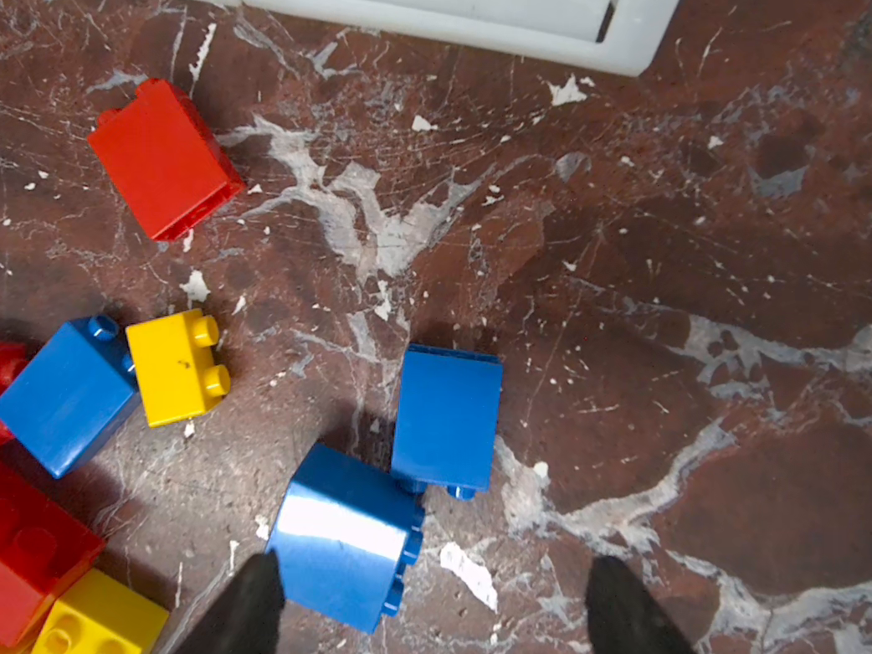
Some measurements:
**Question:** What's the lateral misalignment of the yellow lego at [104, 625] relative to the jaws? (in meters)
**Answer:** left 0.103 m

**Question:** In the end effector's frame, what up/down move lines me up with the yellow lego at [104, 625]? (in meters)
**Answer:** down 0.095 m

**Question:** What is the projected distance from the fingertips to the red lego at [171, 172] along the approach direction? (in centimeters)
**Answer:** 11.3 cm

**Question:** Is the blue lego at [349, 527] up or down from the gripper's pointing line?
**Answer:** down

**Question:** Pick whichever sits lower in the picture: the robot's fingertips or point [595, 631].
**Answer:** point [595, 631]

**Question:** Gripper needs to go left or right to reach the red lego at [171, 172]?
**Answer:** left

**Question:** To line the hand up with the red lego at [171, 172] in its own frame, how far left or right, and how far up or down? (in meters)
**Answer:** left 0.080 m, then up 0.028 m

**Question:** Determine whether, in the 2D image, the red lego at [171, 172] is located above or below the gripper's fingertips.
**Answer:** above

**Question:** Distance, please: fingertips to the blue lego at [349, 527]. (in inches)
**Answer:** 3.1 in

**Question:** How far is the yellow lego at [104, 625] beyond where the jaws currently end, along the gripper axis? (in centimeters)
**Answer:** 5.4 cm

